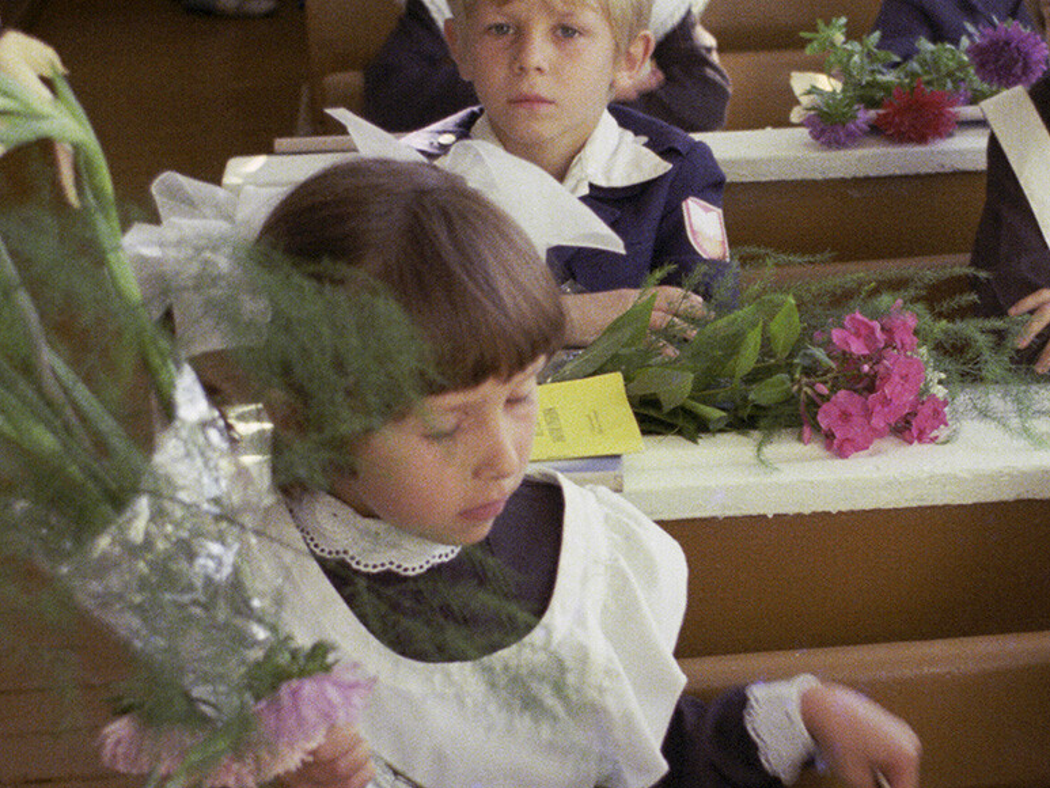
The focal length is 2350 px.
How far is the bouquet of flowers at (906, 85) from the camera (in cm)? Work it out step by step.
Opposite edges: (802, 75), (1032, 82)
Actual span ~ 28.6 cm
Span in the image = sqrt((1032 - 802)**2 + (82 - 75)**2) = 230 px
Depth = focal length * actual span / span in the image = 2350 * 28.6 / 230 = 292.2 cm
